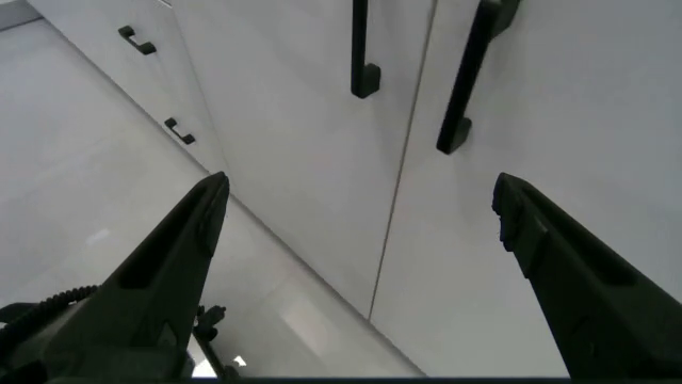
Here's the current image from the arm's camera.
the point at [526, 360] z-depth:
323 mm
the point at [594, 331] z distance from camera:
73 mm
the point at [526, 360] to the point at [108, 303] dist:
364 mm
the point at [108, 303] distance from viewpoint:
71 mm
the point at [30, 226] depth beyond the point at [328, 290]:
122 mm
